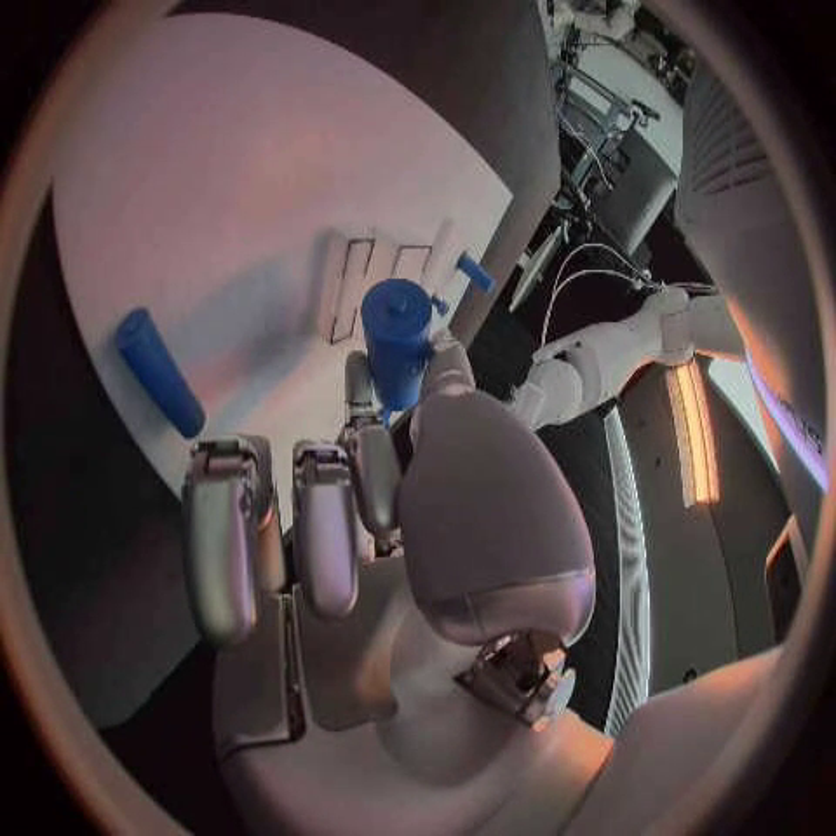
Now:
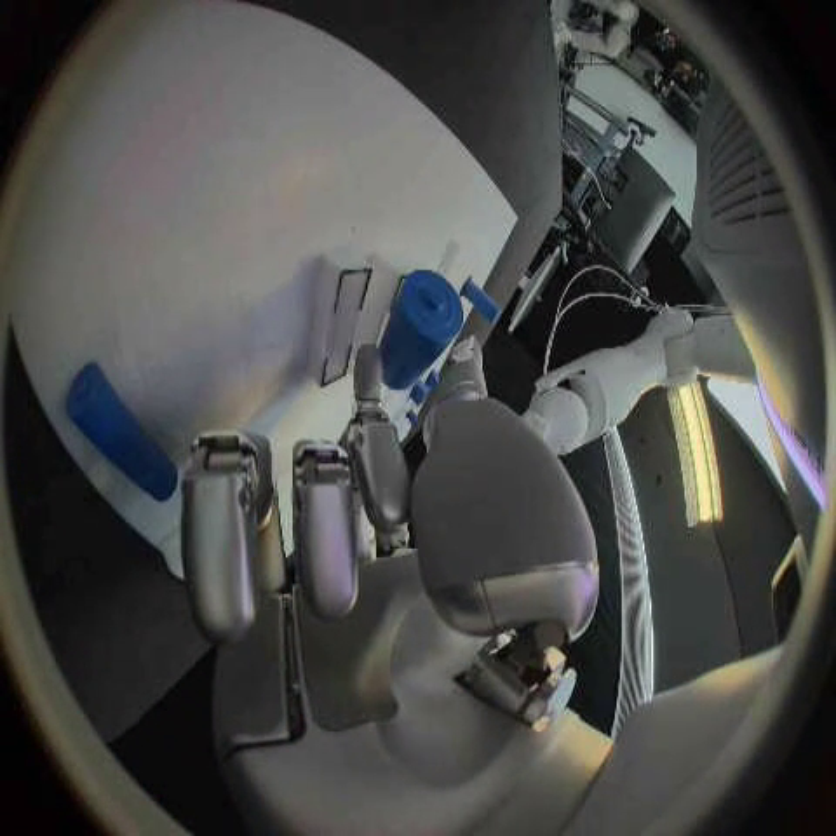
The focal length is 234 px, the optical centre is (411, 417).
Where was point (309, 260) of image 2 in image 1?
[316, 231]
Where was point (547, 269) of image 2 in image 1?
[548, 248]
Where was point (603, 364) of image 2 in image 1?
[599, 338]
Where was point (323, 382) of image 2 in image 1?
[331, 340]
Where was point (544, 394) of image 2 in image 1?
[541, 365]
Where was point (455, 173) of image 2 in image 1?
[449, 154]
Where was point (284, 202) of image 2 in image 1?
[300, 182]
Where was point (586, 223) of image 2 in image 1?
[585, 203]
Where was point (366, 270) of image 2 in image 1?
[370, 240]
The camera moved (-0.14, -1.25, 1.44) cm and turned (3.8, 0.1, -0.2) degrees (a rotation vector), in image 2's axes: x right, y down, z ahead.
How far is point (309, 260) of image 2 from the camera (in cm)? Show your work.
Same point in image 1: (316, 231)
Lens distortion: too large to triangulate
Depth by eye ~ 8.1 cm
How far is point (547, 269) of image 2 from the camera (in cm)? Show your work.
Same point in image 1: (548, 248)
Lens distortion: too large to triangulate
Depth by eye ~ 133.8 cm
